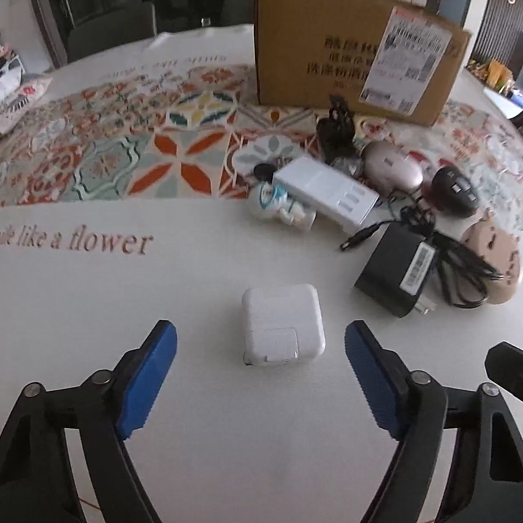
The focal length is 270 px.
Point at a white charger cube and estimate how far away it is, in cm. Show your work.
Position in the image: (283, 322)
Opposite edges: (245, 328), (322, 322)
Size in the image = √((322 − 245)² + (328 − 322)²) = 77 px
Real size ≈ 4.2 cm
Distance from the camera = focal length × real size ÷ size in the image = 270 × 4.2 ÷ 77 = 14.7 cm
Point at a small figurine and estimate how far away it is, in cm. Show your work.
Position in the image: (268, 202)
Opposite edges: (248, 196), (315, 214)
Size in the image = √((315 − 248)² + (214 − 196)²) = 69 px
Real size ≈ 4.9 cm
Distance from the camera = focal length × real size ÷ size in the image = 270 × 4.9 ÷ 69 = 19.2 cm
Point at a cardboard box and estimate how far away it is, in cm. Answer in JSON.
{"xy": [324, 39], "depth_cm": 19.0}
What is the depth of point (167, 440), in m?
0.132
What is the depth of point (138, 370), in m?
0.076
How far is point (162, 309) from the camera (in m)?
0.173
